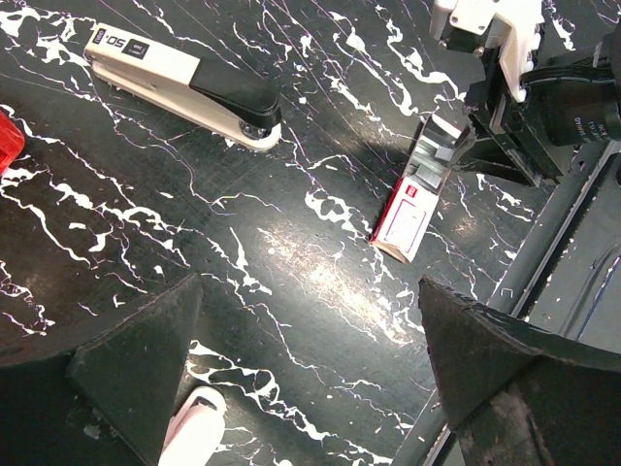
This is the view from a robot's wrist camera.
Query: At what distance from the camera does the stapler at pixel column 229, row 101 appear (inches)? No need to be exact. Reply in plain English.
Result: The stapler at pixel column 229, row 101 is at a depth of 10 inches.
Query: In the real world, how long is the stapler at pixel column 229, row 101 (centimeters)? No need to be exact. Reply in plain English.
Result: At its longest, the stapler at pixel column 229, row 101 measures roughly 15 centimeters.
